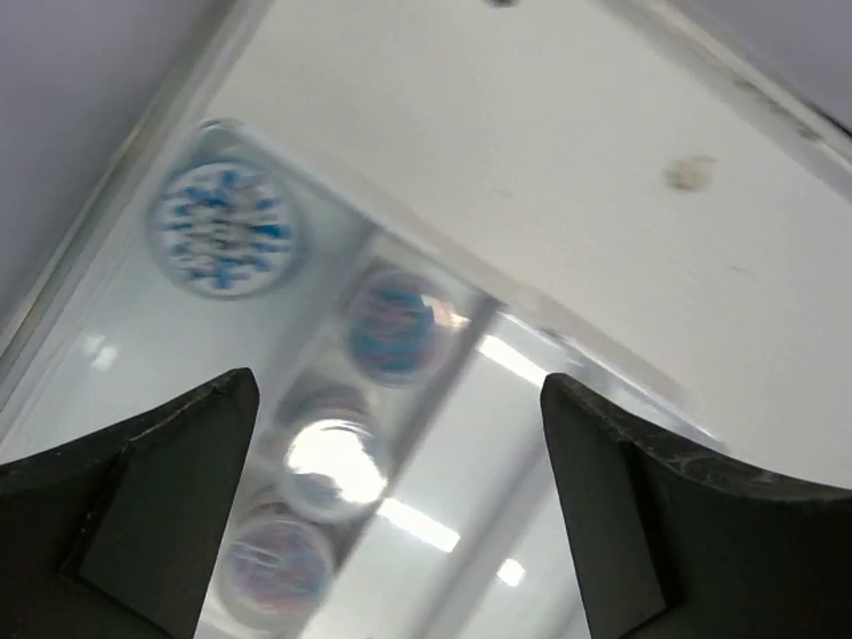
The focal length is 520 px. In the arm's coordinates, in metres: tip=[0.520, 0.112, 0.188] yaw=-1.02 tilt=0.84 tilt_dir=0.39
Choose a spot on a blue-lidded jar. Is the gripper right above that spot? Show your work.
Blue-lidded jar: pixel (226, 226)
Spot straight below the gripper: (368, 345)
Gap right in the image ~ -0.063 m
Gap up in the image ~ 0.054 m
Image right, in the arm's axes = (cos(yaw), sin(yaw)) = (cos(-1.02), sin(-1.02)) = (0.523, -0.852)
Image up, in the arm's axes = (-sin(yaw), cos(yaw)) = (0.852, 0.523)
Move = gap right * image right + gap up * image up = -0.063 * (0.523, -0.852) + 0.054 * (0.852, 0.523) = (0.013, 0.082) m
Goal = tip + move = (0.520, 0.112) + (0.013, 0.082) = (0.533, 0.194) m
Distance to move = sqrt(0.013**2 + 0.082**2) = 0.083 m
Lined up (within 0.02 m)? 0.083 >= 0.02, so no
